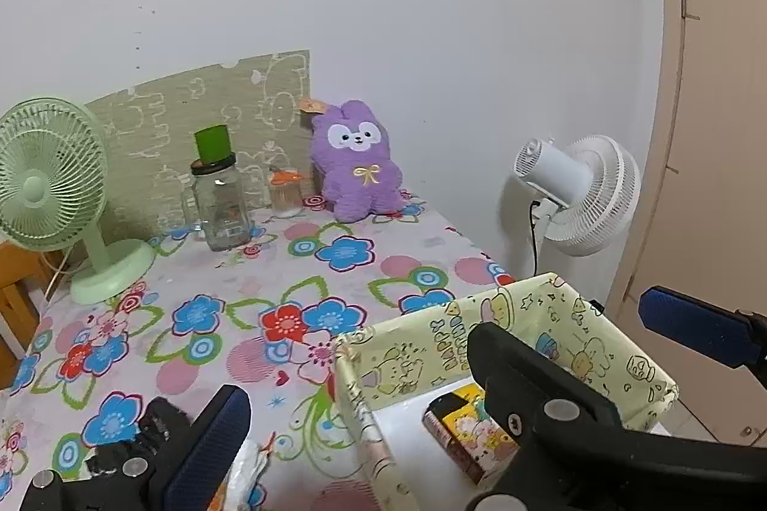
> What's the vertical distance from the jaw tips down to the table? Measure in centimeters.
16.8 cm
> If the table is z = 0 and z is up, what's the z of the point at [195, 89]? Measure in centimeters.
24.7 cm
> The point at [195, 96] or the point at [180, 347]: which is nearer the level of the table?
The point at [180, 347]
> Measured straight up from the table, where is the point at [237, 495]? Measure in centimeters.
1.7 cm
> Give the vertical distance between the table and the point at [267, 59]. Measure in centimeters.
27.5 cm
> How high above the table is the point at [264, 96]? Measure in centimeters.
20.6 cm
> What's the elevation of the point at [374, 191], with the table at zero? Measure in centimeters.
4.5 cm
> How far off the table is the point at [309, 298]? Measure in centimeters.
0.0 cm
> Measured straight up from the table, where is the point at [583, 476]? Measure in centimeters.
21.7 cm
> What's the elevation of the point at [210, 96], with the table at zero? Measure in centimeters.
22.7 cm
